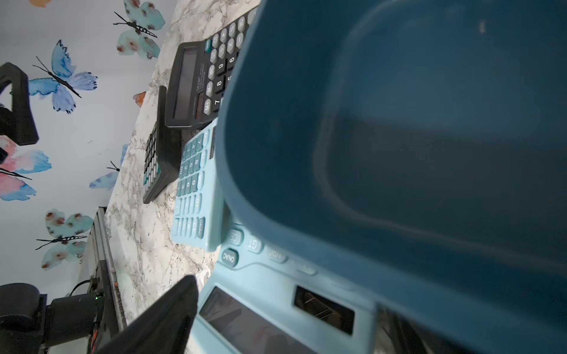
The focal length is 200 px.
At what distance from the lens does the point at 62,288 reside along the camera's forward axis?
549mm

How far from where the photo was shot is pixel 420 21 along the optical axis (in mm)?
115

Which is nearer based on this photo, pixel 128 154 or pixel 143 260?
pixel 143 260

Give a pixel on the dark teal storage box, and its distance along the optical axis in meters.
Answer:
(399, 137), 0.111 meters

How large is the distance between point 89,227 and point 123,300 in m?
0.372

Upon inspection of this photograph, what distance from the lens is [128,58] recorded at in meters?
0.509

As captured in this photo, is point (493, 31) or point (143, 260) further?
point (143, 260)

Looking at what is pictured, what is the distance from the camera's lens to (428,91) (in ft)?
0.349

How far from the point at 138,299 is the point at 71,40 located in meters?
0.539

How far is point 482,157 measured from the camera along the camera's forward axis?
8.9cm

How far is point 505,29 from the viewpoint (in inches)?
3.63

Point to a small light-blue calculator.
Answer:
(276, 294)

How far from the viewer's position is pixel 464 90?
0.097m

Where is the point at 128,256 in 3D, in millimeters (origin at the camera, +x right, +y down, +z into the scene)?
(-276, 133, 350)

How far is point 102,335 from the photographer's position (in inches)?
12.13

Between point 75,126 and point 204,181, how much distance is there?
0.564m

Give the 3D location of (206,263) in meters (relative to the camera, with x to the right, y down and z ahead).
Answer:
(-0.082, 0.085, 0.207)

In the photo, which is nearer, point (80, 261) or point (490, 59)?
point (490, 59)

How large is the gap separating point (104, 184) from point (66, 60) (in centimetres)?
28.8
